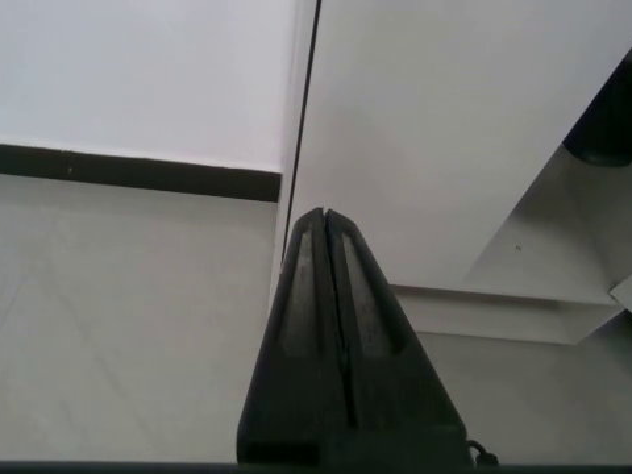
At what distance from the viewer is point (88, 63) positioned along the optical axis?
2.180 ft

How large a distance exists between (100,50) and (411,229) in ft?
1.79

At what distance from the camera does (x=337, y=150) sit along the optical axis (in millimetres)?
440

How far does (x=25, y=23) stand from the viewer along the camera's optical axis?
61.7 cm

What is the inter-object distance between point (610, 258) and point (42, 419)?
0.87 metres

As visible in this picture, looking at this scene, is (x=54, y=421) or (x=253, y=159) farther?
(x=253, y=159)

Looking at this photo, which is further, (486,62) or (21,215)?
(21,215)

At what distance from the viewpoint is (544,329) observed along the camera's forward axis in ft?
2.51

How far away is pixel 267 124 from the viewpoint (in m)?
0.75

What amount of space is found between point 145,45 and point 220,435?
0.59 metres

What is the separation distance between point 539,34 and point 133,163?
68.0cm

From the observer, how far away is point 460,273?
60.2 cm

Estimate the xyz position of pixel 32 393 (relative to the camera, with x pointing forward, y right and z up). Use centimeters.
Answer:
(58.1, -40.6, -22.4)

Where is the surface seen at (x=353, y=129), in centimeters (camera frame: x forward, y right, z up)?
(42.2, 3.5, 10.4)

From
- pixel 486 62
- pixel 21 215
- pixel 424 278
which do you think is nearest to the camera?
pixel 486 62

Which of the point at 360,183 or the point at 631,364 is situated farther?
the point at 631,364

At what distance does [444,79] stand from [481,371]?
0.52 meters

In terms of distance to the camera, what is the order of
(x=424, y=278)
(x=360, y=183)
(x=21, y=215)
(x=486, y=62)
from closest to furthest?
(x=486, y=62), (x=360, y=183), (x=424, y=278), (x=21, y=215)

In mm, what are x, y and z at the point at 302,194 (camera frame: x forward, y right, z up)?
(484, -17, 48)

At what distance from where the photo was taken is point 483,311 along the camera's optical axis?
76.1cm

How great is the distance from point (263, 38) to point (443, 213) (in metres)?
0.37

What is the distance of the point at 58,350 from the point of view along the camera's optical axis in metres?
0.62

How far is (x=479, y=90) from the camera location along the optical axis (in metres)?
0.39
